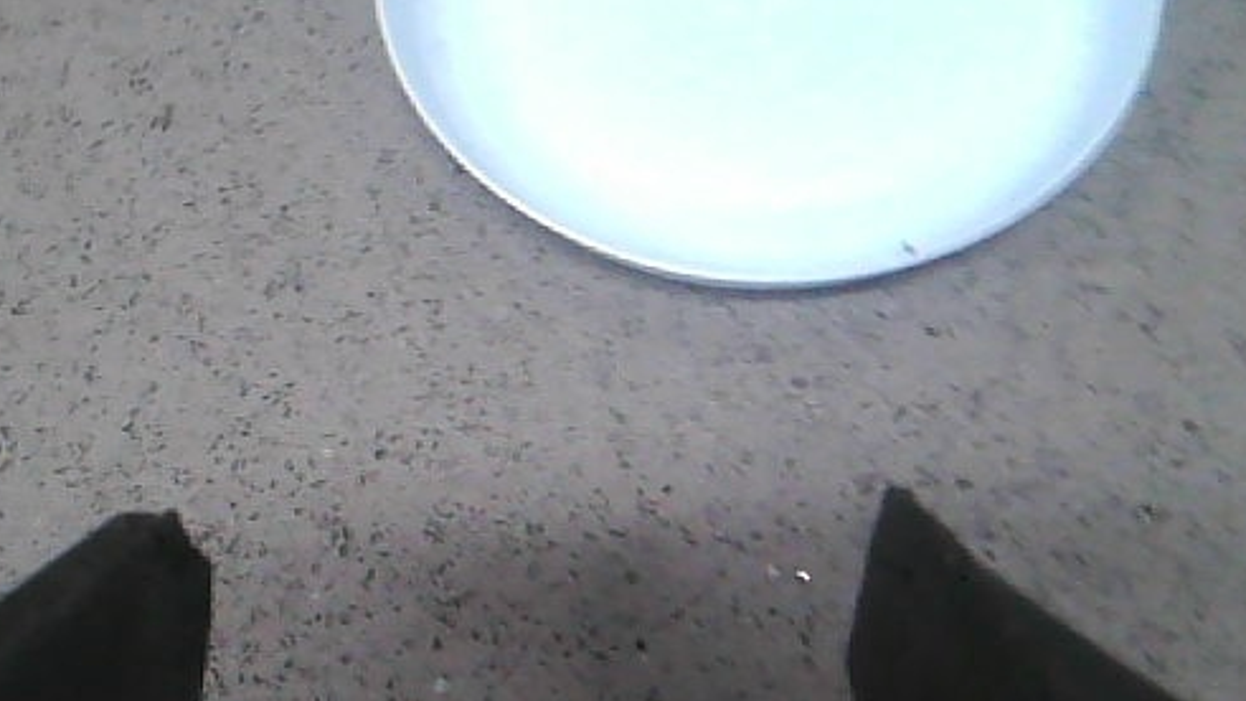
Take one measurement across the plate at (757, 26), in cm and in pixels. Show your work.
Physical size ≈ 18.0 cm
Opposite edges: (381, 29), (1158, 29)
Size in the image = 1158 − 381 = 777 px
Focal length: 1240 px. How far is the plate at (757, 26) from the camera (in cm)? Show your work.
Distance from the camera = focal length × physical size ÷ size in the image = 1240 × 18.0 ÷ 777 = 28.7 cm
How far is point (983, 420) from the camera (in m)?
0.267
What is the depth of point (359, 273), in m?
0.298
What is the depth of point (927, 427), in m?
0.268
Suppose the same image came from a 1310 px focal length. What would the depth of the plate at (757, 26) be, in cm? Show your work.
Distance from the camera = focal length × physical size ÷ size in the image = 1310 × 18.0 ÷ 777 = 30.3 cm
